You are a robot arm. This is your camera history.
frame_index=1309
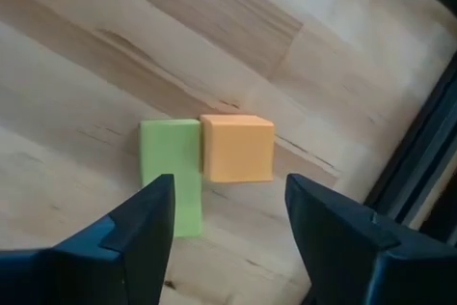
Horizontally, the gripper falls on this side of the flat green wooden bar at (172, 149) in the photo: right
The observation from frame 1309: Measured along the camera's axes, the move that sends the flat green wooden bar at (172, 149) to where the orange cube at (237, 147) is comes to 32 mm to the right, 1 mm up and 10 mm back.
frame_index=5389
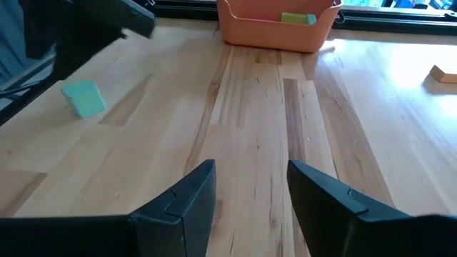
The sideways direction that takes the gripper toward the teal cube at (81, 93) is left.
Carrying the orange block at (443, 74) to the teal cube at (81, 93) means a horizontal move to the left in the frame.
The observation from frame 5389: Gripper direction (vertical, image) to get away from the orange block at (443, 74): down.
